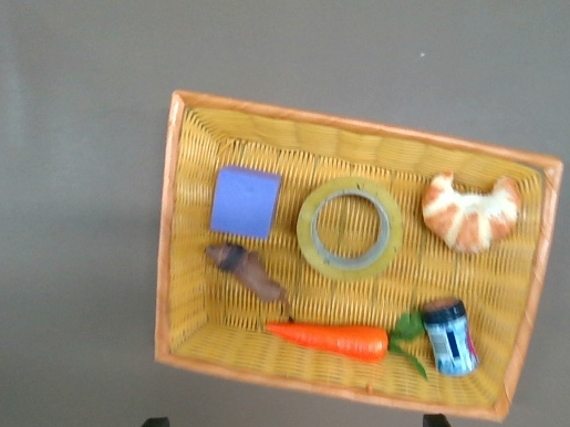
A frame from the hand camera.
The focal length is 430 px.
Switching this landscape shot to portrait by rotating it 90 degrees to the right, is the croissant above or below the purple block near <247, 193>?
below
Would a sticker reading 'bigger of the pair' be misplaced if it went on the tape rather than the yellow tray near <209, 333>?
yes
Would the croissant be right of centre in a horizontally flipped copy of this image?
no
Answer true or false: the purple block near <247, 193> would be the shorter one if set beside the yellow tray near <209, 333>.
true
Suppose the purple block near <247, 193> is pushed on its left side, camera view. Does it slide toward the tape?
yes
